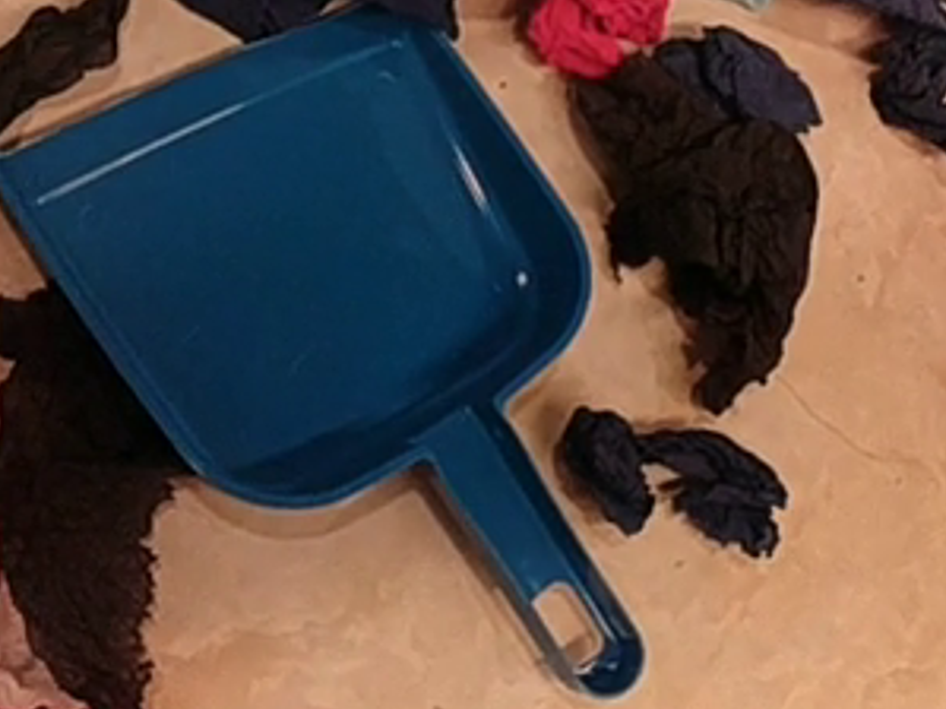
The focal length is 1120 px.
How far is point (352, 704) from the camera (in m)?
0.24
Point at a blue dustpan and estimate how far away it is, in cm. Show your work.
Location: (308, 235)
Endpoints: (191, 74), (622, 692)
Apparent size = √((622 − 191)² + (692 − 74)²) = 753 px
Physical size ≈ 18.5 cm
Distance = focal length × physical size ÷ apparent size = 1120 × 18.5 ÷ 753 = 27.5 cm
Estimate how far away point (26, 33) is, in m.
0.25
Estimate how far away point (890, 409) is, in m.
0.33
